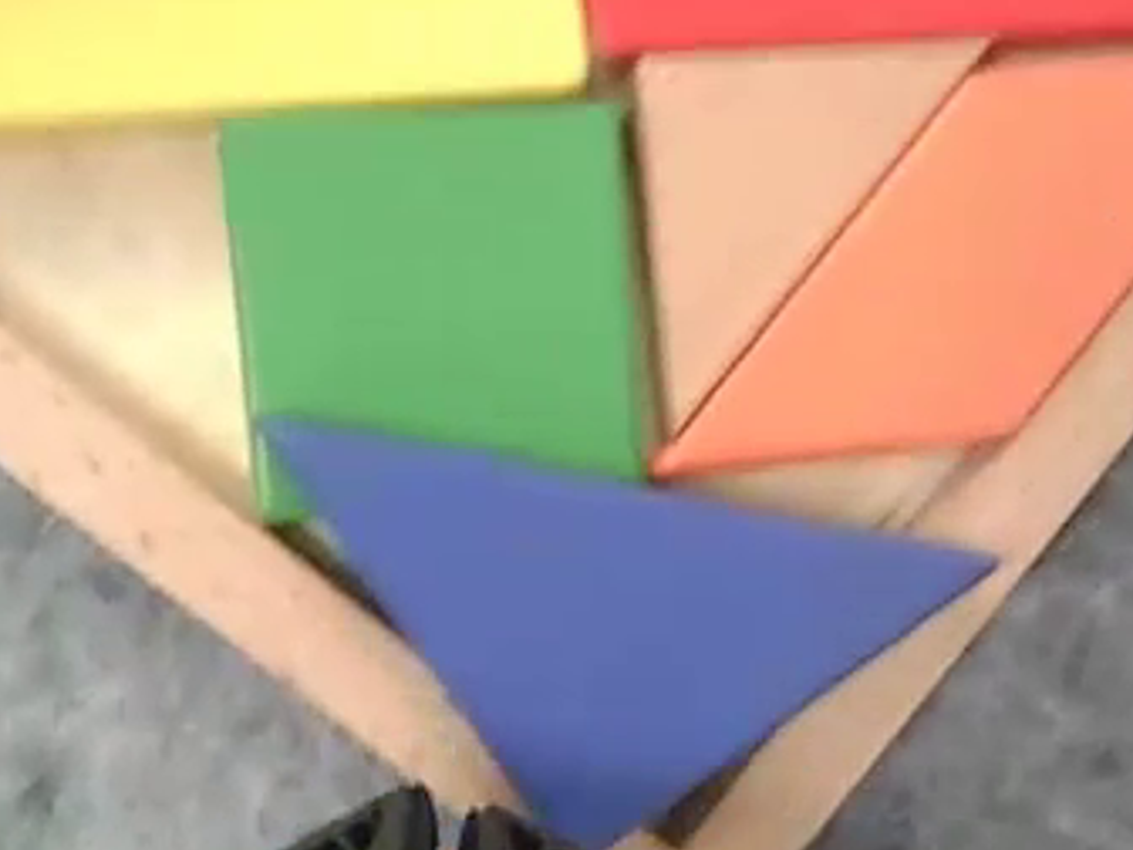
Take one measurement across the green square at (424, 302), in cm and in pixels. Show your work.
Actual span ≈ 3.7 cm
Endpoints: (239, 323), (641, 278)
Apparent span = √((641 − 239)² + (323 − 278)²) = 405 px
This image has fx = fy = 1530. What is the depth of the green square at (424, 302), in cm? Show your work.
Depth = focal length × actual span ÷ apparent span = 1530 × 3.7 ÷ 405 = 14.0 cm
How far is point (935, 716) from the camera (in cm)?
15.8
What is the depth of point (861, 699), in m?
0.147
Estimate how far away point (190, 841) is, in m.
0.148
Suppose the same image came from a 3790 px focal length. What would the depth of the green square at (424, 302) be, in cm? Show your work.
Depth = focal length × actual span ÷ apparent span = 3790 × 3.7 ÷ 405 = 34.6 cm
